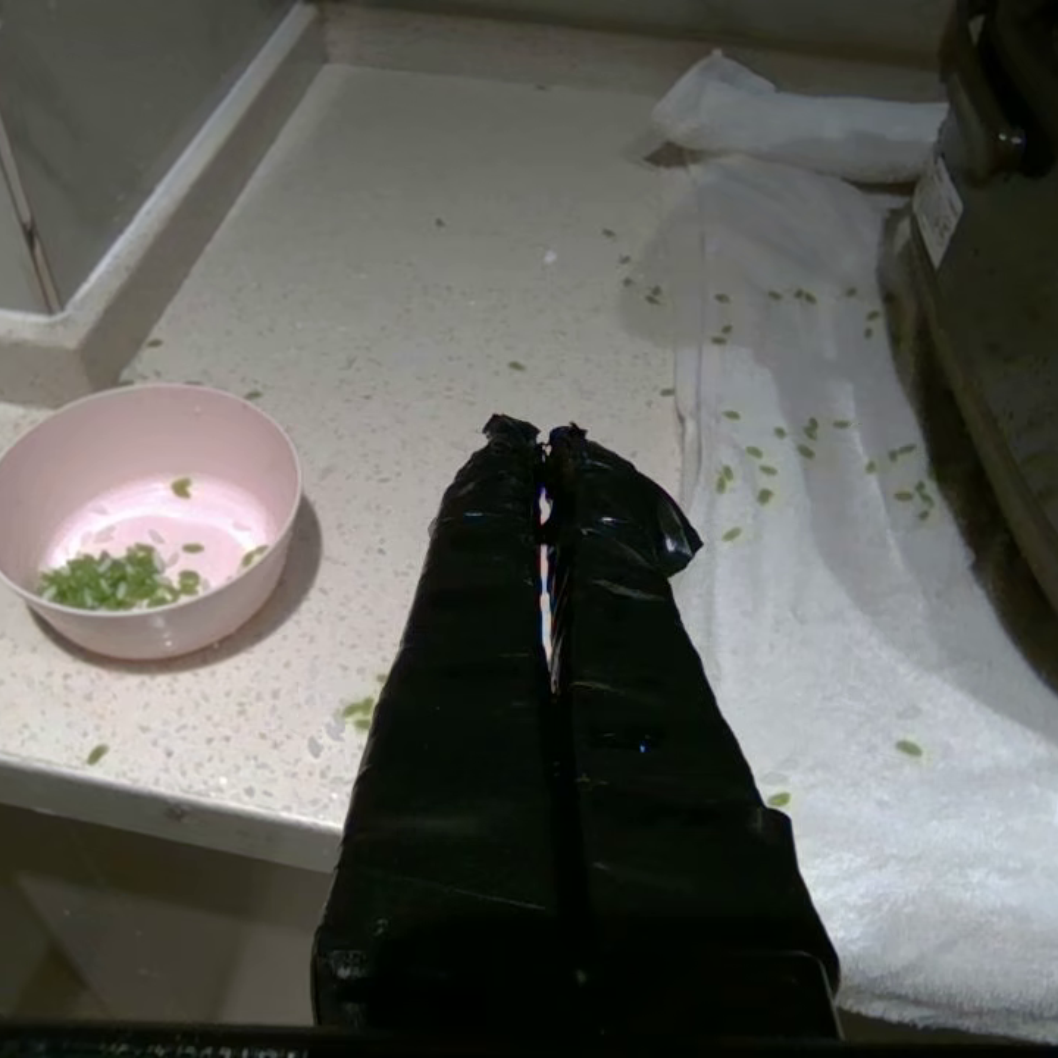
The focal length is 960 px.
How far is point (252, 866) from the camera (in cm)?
37.1
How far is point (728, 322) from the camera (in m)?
0.507
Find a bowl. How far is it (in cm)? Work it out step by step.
Position in the image: (147, 485)
Edge pixels: (43, 619), (255, 407)
Size in the image = √((255 - 43)² + (619 - 407)²) = 300 px
Actual size ≈ 11.8 cm
Depth = focal length × actual size / size in the image = 960 × 11.8 / 300 = 37.8 cm
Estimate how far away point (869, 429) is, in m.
0.450
